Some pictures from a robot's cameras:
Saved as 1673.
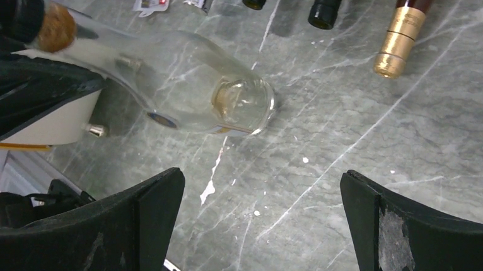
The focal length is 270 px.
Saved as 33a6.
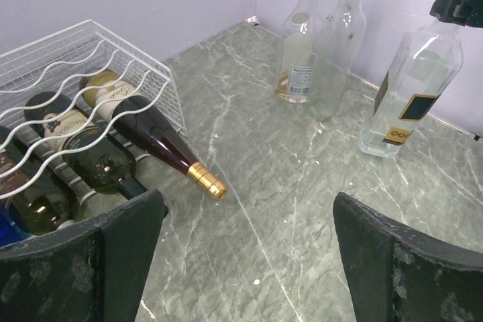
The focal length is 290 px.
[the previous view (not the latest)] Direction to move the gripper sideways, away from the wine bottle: left.
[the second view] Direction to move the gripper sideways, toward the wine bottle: left.
